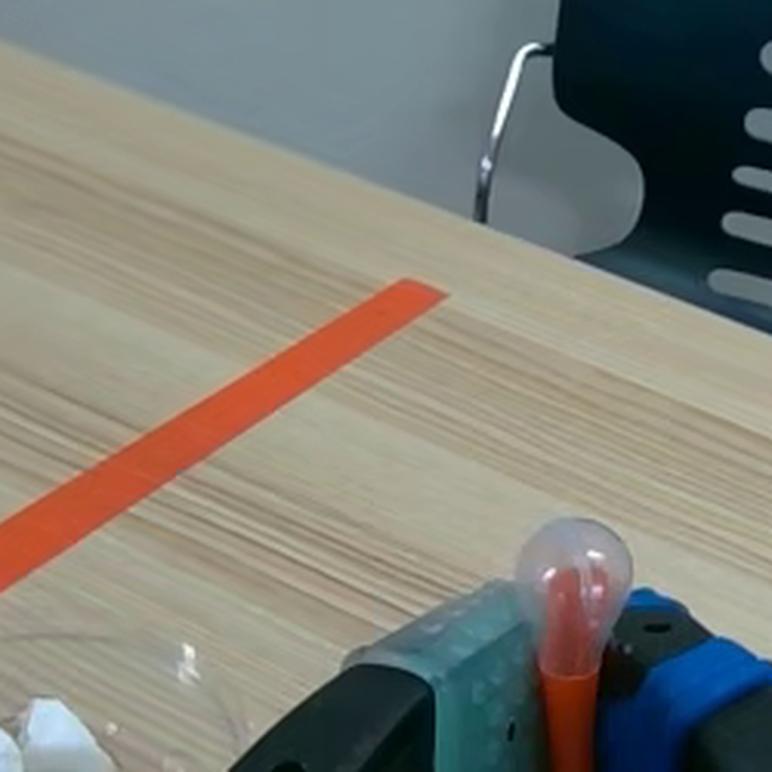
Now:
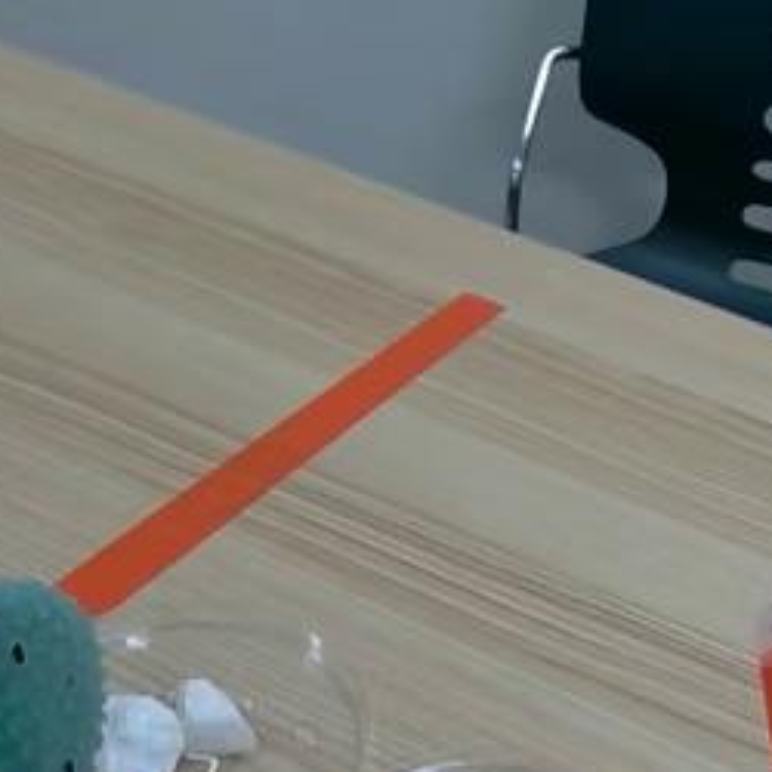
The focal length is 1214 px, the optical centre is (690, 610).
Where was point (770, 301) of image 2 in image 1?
[748, 310]
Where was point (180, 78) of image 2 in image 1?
[140, 71]
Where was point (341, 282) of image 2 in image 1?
[267, 264]
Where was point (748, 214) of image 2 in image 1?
[728, 221]
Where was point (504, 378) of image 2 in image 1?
[441, 369]
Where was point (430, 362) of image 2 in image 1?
[359, 351]
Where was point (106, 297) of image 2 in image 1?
[0, 273]
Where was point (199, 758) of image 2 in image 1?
out of view
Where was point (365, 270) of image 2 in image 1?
[295, 251]
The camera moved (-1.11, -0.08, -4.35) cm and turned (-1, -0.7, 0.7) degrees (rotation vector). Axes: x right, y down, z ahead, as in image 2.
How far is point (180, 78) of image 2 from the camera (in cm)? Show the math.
Match in image 1: (140, 71)
Lens distortion: too large to triangulate
Depth by eye ~ 112.0 cm
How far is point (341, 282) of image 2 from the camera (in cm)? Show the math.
Match in image 1: (267, 264)
Lens distortion: small
Without the rotation = (267, 264) rotated by (1, 0.7, -0.7) degrees = (277, 248)
Disparity in x = 277 - 341 = -64 px
Pixels from centre = 277 - 690 = -413 px
Depth = (focal length * move right - pixels from centre * move ahead) / disparity = (1214 * (-1.11) - (-413) * (-4.35)) / (-64) = (-1347.54 - 1796.55) / (-64) = -3144.09 / (-64) = 49.1 cm
